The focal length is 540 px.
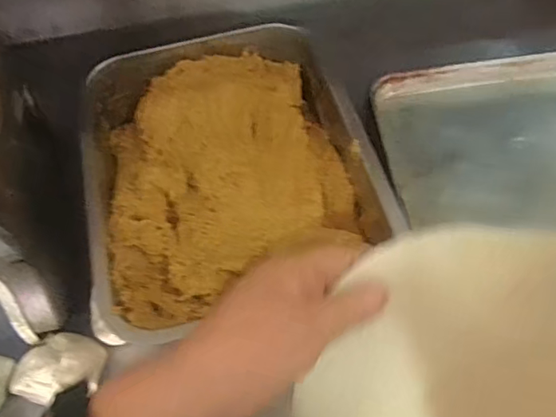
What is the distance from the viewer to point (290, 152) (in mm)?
563

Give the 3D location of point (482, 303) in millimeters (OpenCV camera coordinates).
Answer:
(101, 48, 266)

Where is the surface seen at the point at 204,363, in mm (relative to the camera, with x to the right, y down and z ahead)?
(-35, 74, 250)

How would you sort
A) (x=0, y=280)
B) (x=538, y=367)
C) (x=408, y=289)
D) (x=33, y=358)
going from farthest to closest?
1. (x=33, y=358)
2. (x=0, y=280)
3. (x=408, y=289)
4. (x=538, y=367)

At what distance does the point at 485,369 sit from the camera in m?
0.27

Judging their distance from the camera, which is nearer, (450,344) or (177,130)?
(450,344)

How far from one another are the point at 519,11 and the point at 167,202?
2.135 ft

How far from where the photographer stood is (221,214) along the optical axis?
535 millimetres

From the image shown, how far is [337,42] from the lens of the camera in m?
0.89

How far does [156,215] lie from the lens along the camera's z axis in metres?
0.51

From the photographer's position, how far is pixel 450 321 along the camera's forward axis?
0.27m

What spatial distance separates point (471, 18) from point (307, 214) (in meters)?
0.51

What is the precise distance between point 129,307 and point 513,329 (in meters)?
0.30

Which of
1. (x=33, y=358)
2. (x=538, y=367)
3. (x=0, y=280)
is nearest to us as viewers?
(x=538, y=367)

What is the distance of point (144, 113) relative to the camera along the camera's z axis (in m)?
0.59

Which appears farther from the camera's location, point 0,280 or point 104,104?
point 104,104

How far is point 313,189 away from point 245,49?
19.0 cm

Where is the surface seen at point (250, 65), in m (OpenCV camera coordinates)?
(-0.031, -0.154, 0.615)

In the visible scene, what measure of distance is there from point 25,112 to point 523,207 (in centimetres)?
54.4

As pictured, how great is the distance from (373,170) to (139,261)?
0.23 m

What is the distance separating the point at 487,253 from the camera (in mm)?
265

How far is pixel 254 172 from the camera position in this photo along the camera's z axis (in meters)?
0.56

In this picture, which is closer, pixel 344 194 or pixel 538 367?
pixel 538 367
